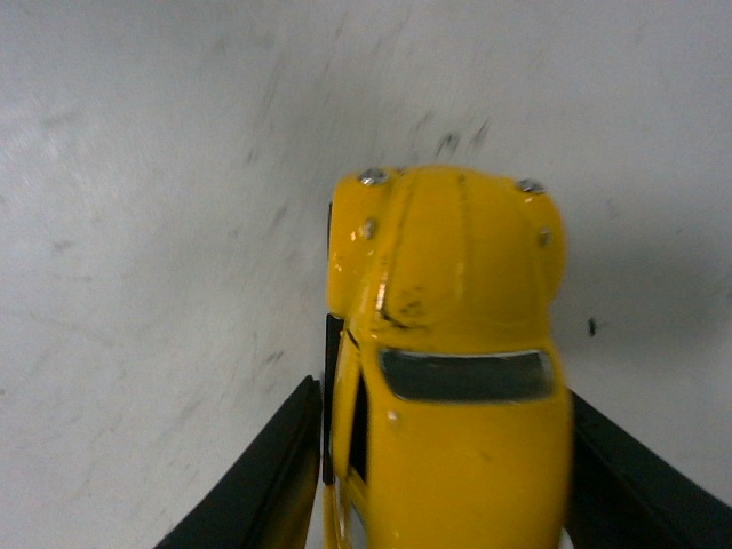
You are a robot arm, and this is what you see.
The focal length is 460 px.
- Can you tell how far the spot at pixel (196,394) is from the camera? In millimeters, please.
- 100 mm
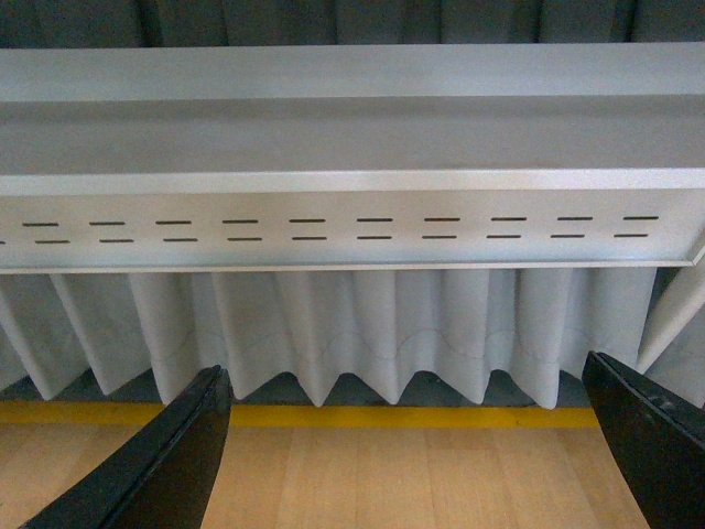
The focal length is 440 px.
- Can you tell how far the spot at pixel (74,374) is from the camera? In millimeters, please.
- 740 mm
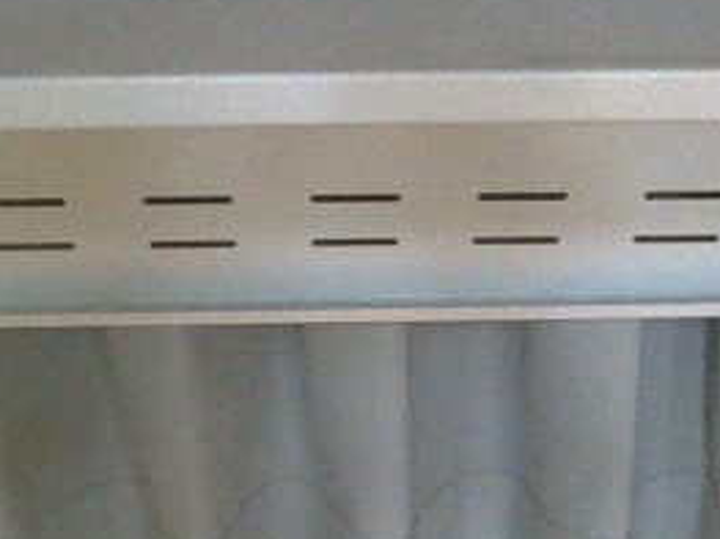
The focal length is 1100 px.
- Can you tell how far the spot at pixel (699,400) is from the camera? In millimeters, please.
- 756 mm
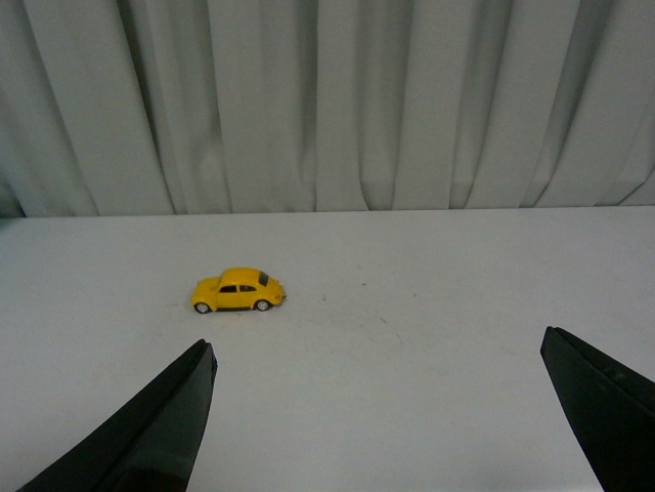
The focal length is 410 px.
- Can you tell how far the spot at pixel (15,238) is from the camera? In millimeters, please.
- 684 mm
